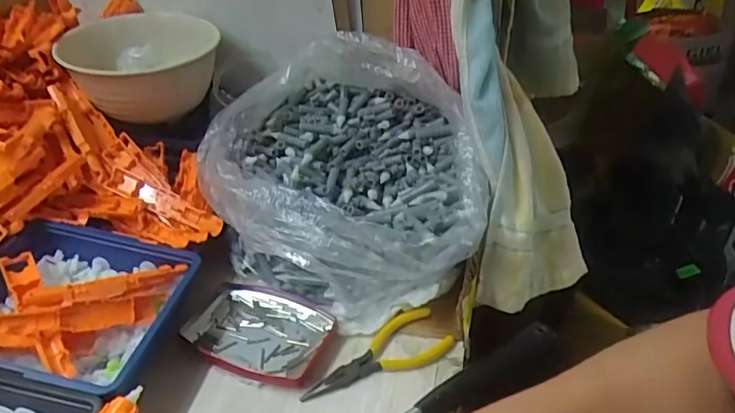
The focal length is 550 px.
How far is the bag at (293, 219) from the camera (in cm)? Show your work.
Opposite edges: (308, 44), (446, 291)
True size ≈ 27.8 cm
Size in pixels = √((446 - 308)² + (291 - 44)²) = 283 px
Depth = focal length × true size / size in pixels = 550 × 27.8 / 283 = 54.0 cm
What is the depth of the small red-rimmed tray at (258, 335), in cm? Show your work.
Opposite edges: (188, 321), (302, 378)
True size ≈ 10.9 cm
Size in pixels = √((302 - 188)² + (378 - 321)²) = 127 px
Depth = focal length × true size / size in pixels = 550 × 10.9 / 127 = 47.2 cm
